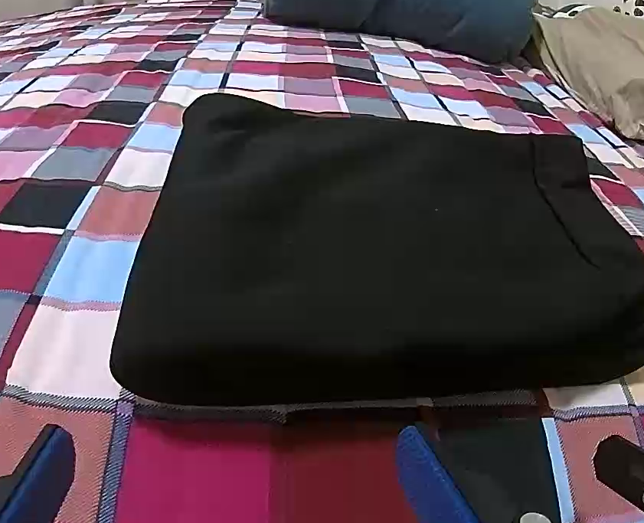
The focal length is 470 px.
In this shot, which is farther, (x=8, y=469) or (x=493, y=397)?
(x=493, y=397)

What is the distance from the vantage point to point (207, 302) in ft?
0.600

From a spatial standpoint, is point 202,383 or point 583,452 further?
point 583,452

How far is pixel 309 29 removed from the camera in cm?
87.2

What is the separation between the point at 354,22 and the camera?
2.779 feet

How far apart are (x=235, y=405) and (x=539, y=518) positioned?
0.148m

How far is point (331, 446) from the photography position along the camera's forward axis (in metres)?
0.194

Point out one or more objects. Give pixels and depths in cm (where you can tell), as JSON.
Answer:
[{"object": "black pants", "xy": [379, 259], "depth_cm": 21.8}, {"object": "beige pillow", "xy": [639, 72]}]

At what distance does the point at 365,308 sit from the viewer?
19.1 centimetres

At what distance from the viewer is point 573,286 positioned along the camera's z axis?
0.216 meters

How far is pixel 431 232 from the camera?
243mm

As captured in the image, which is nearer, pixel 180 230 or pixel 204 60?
pixel 180 230

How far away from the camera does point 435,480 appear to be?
0.092 m

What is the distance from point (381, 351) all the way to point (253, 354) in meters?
0.049

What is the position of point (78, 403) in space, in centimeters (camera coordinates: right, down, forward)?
(-11.1, 6.5, 18.8)

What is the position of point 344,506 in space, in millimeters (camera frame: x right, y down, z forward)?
(13, 99, 174)

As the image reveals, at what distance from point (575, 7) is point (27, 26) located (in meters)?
1.427

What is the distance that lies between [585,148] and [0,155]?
0.696 meters
